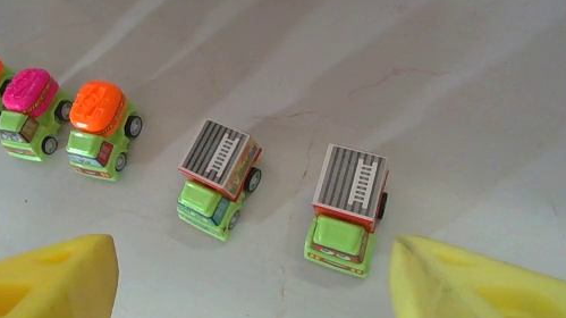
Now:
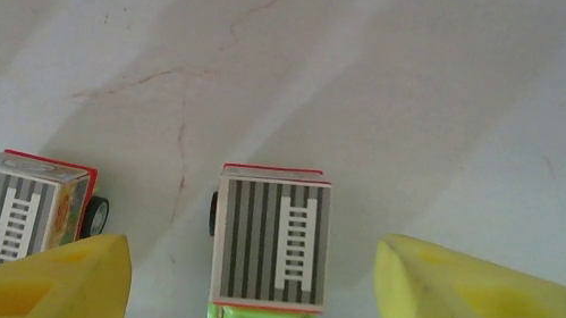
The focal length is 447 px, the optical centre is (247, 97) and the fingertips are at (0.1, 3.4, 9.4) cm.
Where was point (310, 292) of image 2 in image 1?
[366, 209]
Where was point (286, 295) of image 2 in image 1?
[353, 209]
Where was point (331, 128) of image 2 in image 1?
[400, 159]
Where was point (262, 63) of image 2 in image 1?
[363, 116]
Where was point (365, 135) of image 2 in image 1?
[421, 166]
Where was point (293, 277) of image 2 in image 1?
[358, 200]
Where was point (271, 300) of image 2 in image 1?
[344, 209]
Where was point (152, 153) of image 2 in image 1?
[291, 154]
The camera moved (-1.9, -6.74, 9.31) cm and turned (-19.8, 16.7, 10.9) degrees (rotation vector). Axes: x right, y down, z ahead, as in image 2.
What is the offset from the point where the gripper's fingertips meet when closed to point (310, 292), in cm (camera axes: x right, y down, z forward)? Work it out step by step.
In image 1: (366, 209)
Lens distortion: small
Without the rotation = (366, 209) rotated by (19.8, -16.7, -10.9) degrees = (235, 40)
Parallax in y = 40 - 292 = -252 px
Pixels from centre = 40 - 97 = -57 px
Depth = (focal length × move down - pixels from centre × move ahead) / parallax = (447 × (-6.74) - (-57) × 9.31) / (-252) = (-3012.78 - (-530.67)) / (-252) = -2482.11 / (-252) = 9.8 cm
Right of the camera = (x - centre x) × depth / focal length = (310 - 247) × 9.8 / 447 = 1.4 cm
Down from the camera = (y - centre y) × depth / focal length = (292 - 97) × 9.8 / 447 = 4.3 cm
From the fingertips = (right, down, depth) - fingertips = (1.4, 4.3, 9.8) - (0.1, 3.4, 9.4) = (1.3, 0.9, 0.4) cm
Would the fingertips close on that exact spot? maybe
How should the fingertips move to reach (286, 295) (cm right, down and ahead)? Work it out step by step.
In image 1: (353, 209)
Lens distortion: small
Without the rotation = (353, 209) rotated by (19.8, -16.7, -10.9) degrees = (223, 42)
Parallax in y = 42 - 295 = -253 px
Pixels from centre = 42 - 97 = -55 px
Depth = (focal length × move down - pixels from centre × move ahead) / parallax = (447 × (-6.74) - (-55) × 9.31) / (-253) = (-3012.78 - (-512.05)) / (-253) = -2500.73 / (-253) = 9.9 cm
Right of the camera = (x - centre x) × depth / focal length = (286 - 247) × 9.9 / 447 = 0.9 cm
Down from the camera = (y - centre y) × depth / focal length = (295 - 97) × 9.9 / 447 = 4.4 cm
From the fingertips = (right, down, depth) - fingertips = (0.9, 4.4, 9.9) - (0.1, 3.4, 9.4) = (0.8, 1.0, 0.5) cm
Would the fingertips close on that exact spot? maybe
